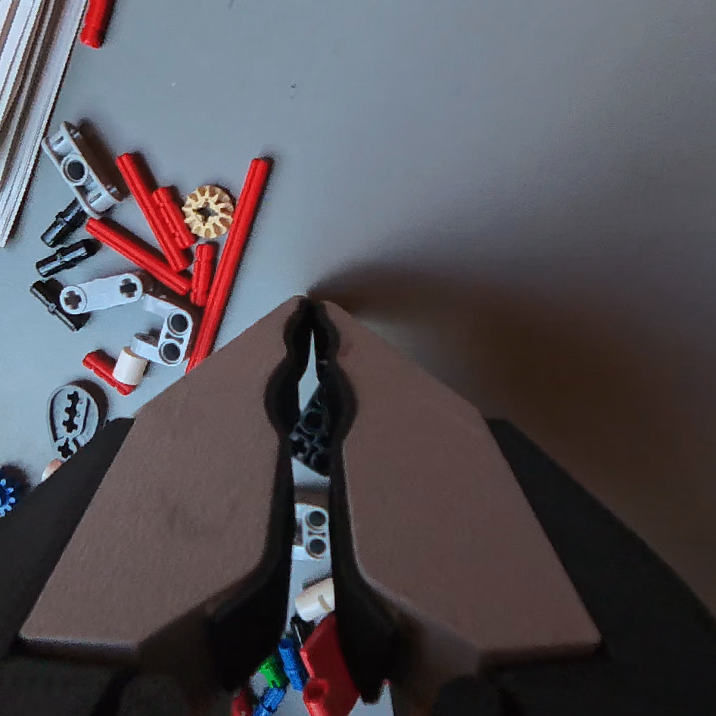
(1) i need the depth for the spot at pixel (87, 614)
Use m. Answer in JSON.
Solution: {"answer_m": 0.065}
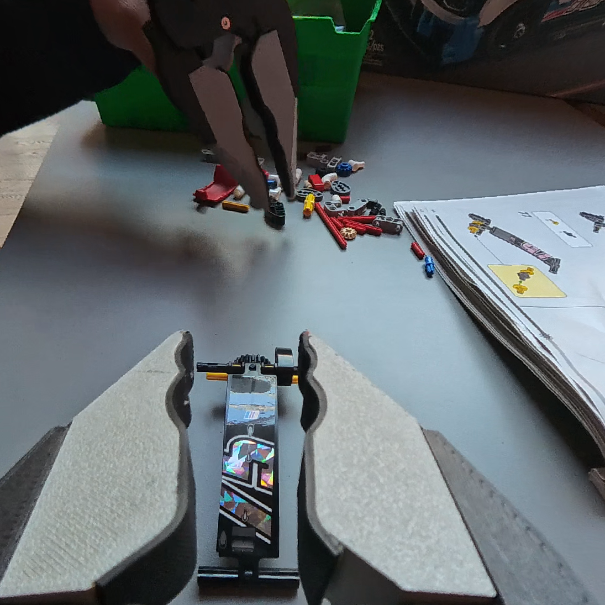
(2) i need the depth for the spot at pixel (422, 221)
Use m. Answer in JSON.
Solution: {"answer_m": 0.362}
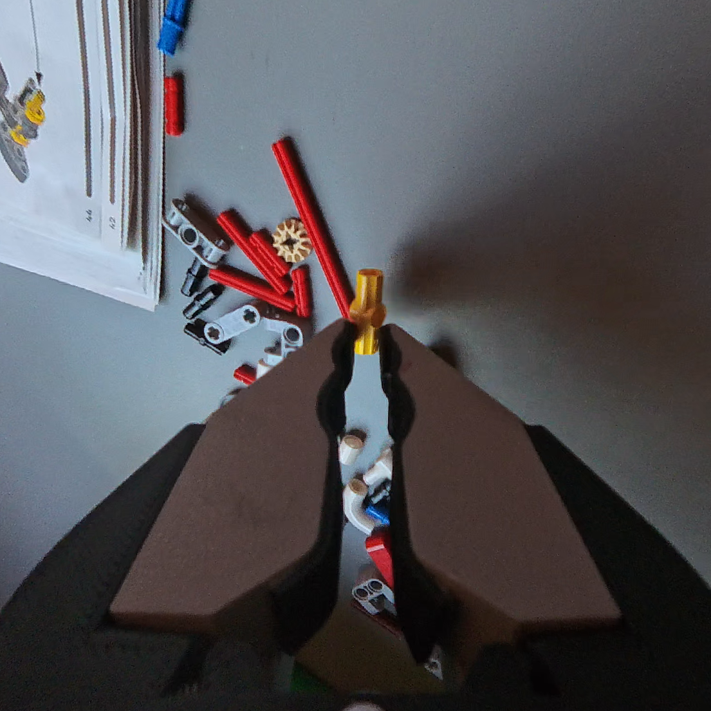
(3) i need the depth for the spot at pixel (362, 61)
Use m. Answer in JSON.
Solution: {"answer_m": 0.141}
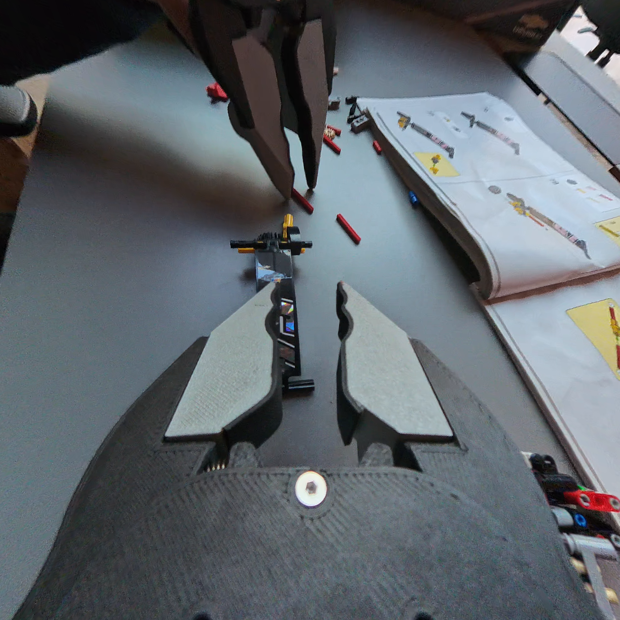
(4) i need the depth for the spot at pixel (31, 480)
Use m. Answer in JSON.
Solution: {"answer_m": 0.130}
